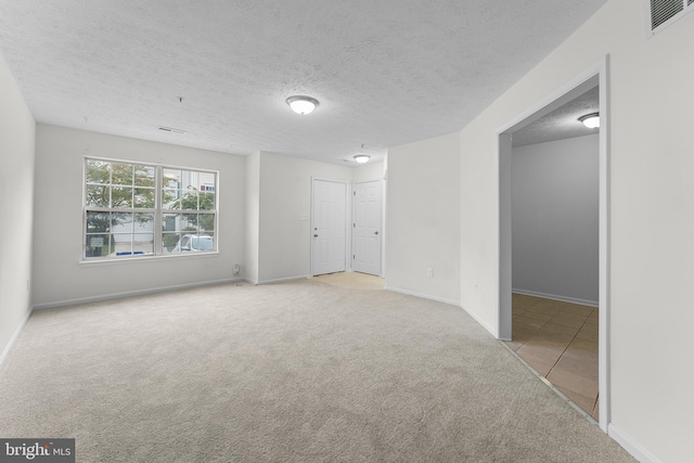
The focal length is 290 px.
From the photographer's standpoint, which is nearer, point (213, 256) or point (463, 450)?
point (463, 450)

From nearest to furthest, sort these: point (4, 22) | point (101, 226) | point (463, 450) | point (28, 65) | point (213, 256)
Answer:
point (463, 450) < point (4, 22) < point (28, 65) < point (101, 226) < point (213, 256)

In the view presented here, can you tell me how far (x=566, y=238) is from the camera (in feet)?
15.4

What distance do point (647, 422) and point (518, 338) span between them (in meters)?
1.68

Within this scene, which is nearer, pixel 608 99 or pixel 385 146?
pixel 608 99

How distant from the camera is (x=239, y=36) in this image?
2.10 m

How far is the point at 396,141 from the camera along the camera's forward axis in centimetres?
478

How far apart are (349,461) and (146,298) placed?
14.5ft

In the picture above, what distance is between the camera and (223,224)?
5.71 meters

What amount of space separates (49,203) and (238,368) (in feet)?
13.0

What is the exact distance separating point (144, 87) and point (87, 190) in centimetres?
257

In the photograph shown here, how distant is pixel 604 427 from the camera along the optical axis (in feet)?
5.58

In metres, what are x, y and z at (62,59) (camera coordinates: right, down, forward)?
(-2.41, -1.46, 2.42)

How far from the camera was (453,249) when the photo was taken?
4.28 m

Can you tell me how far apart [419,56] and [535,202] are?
152 inches

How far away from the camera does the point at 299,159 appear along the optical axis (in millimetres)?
6168

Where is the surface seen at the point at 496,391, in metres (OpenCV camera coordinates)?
(1.10, 1.18, 2.10)

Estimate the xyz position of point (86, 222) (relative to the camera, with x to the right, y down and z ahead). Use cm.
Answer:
(-397, -13, 435)

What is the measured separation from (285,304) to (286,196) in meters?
2.47

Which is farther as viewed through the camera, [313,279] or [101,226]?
[313,279]

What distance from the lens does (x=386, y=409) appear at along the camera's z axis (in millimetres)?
1891

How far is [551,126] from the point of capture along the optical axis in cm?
406

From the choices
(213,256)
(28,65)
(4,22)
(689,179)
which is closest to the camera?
(689,179)
